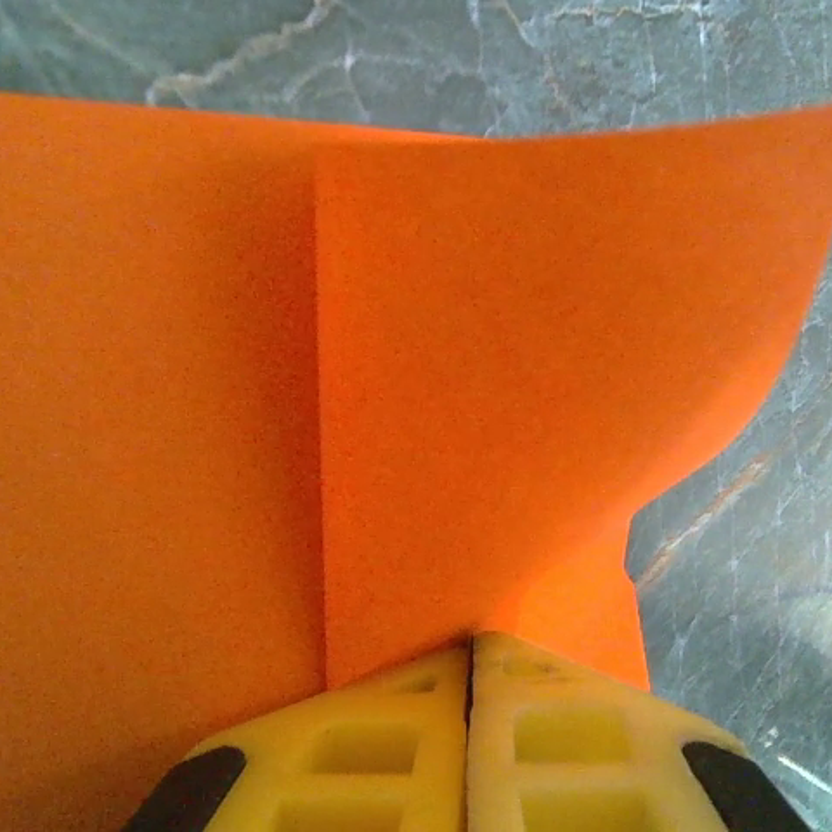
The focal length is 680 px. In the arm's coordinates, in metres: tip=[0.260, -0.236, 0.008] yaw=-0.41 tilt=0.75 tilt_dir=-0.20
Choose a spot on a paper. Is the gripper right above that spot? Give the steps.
Paper: at (125, 585)
Spot straight below the gripper: (466, 670)
Offset right in the picture ≈ -0.039 m
Offset up in the picture ≈ 0.030 m
Picture right, in the arm's axes = (cos(yaw), sin(yaw)) = (cos(-0.41), sin(-0.41)) = (0.917, -0.399)
Picture up, in the arm's axes = (-sin(yaw), cos(yaw)) = (0.399, 0.917)
Move = offset right · picture right + offset up · picture up = -0.039 · (0.917, -0.399) + 0.030 · (0.399, 0.917) = (-0.024, 0.043) m
Goal = tip + move = (0.260, -0.236) + (-0.024, 0.043) = (0.236, -0.193) m
Length of the move = √((-0.024)² + 0.043²) = 0.049 m
Lined up (within 0.02 m)? 0.049 ≥ 0.02, so no
